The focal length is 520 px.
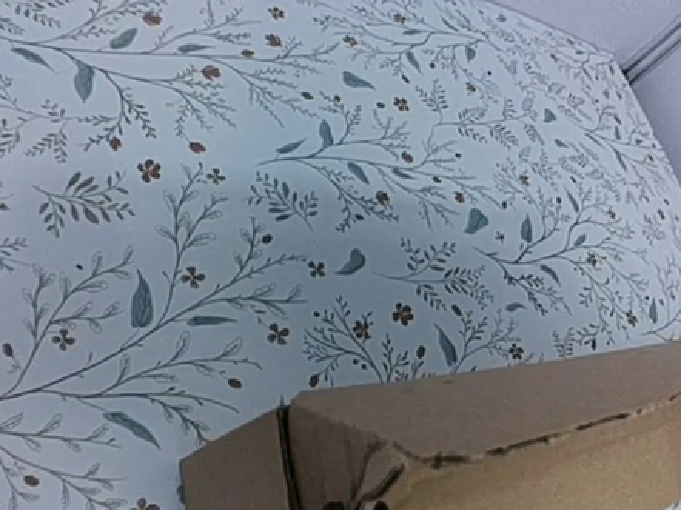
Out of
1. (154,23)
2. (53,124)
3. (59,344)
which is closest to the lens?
(59,344)

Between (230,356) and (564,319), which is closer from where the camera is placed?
(230,356)

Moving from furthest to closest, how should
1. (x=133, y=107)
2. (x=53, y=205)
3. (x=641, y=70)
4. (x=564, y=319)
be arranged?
(x=641, y=70) → (x=564, y=319) → (x=133, y=107) → (x=53, y=205)

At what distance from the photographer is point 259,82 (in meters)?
0.400

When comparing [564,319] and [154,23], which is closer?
[154,23]

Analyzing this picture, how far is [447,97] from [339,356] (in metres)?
0.292

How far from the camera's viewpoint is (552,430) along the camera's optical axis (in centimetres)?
7.6

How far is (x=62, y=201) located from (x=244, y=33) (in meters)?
0.218

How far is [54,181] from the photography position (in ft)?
0.974

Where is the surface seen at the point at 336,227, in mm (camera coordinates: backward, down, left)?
(-371, -20, 3)

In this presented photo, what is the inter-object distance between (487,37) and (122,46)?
42.5 cm

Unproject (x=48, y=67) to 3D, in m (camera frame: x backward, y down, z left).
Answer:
(-0.326, -0.136, 0.213)

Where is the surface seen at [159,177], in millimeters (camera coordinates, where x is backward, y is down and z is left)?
(-329, -50, 119)

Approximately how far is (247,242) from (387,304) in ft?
0.345

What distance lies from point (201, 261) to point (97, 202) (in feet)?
0.249

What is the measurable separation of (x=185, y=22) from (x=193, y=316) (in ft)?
0.827

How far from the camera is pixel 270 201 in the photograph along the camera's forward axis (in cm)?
35.7

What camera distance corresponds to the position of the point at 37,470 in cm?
22.7

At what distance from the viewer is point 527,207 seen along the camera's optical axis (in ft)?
1.553

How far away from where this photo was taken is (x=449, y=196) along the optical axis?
1.418ft

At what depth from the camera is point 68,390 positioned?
0.829 ft

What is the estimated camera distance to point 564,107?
594 mm

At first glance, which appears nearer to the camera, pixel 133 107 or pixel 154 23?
pixel 133 107
